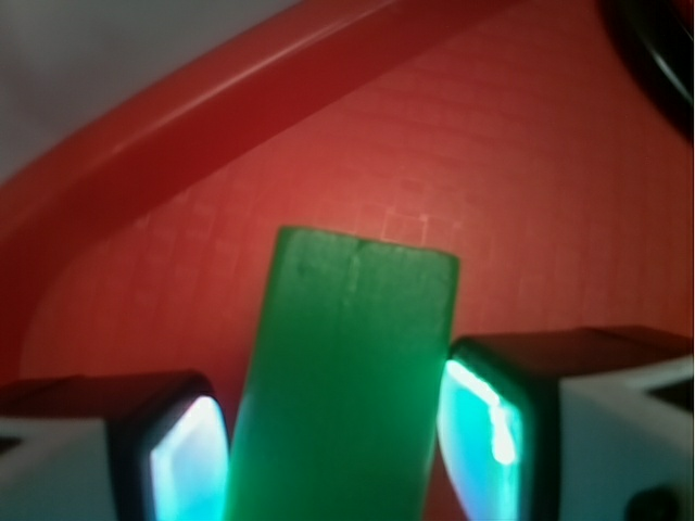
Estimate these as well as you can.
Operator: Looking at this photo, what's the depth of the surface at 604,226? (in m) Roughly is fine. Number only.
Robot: 0.09
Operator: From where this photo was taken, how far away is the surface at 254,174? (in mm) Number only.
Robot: 87
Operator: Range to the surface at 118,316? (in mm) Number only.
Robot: 82
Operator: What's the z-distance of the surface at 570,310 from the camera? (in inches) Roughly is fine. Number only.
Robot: 3
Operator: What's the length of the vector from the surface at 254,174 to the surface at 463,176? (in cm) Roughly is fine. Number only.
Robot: 5
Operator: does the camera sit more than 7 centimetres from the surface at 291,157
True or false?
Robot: True.
